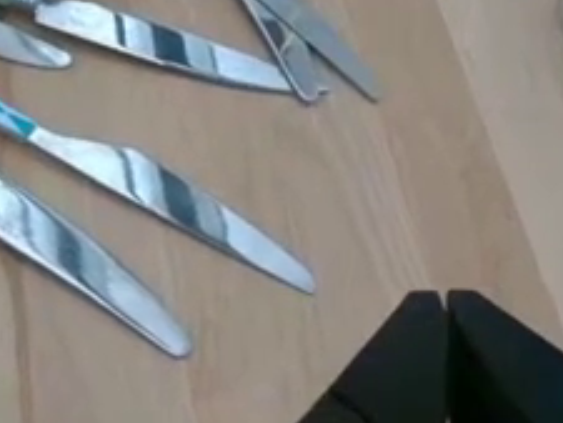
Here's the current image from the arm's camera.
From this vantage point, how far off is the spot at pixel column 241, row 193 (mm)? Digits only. 298
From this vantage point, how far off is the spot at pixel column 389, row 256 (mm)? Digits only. 299
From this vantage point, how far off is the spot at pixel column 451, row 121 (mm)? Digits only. 338
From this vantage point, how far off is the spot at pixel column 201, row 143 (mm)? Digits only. 304
